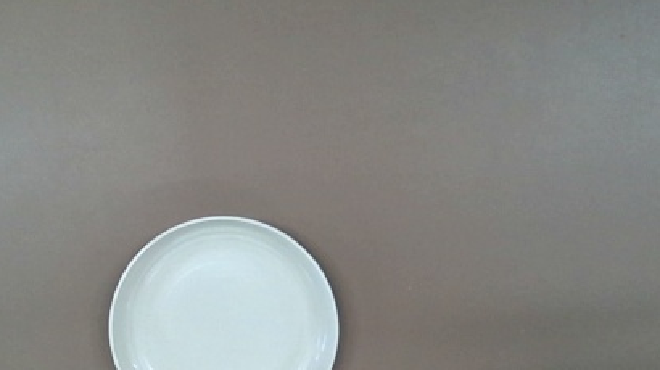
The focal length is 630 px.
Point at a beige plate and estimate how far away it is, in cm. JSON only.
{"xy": [224, 328], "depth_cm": 55.7}
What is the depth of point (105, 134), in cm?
54.6
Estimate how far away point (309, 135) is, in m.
0.541
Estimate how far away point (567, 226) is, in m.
0.543
